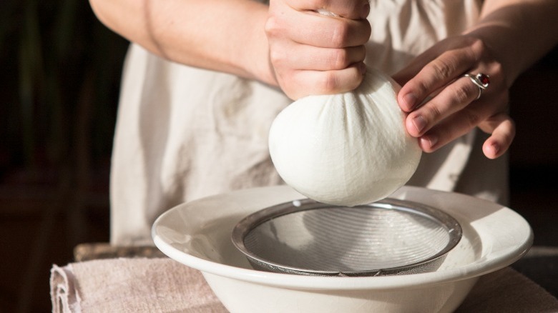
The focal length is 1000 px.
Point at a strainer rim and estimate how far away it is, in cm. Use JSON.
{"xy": [315, 204], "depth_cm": 98.0}
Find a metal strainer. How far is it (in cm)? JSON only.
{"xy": [348, 237], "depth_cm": 97.6}
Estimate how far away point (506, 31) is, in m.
1.032
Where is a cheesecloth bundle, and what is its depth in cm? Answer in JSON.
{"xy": [345, 143], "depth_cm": 83.4}
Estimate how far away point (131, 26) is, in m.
1.161
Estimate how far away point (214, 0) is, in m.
1.097
